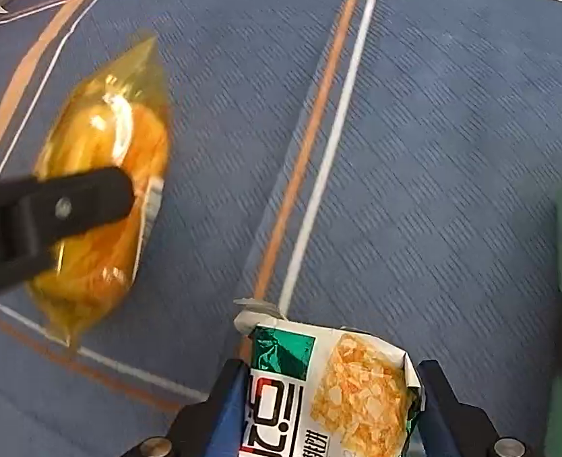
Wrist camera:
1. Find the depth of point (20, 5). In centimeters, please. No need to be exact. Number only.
31
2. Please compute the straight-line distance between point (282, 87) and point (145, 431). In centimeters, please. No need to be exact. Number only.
15
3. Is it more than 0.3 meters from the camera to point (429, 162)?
nope
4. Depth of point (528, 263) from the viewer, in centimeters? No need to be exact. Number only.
13
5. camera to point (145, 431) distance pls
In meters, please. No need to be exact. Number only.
0.14
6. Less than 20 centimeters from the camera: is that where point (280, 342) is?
yep
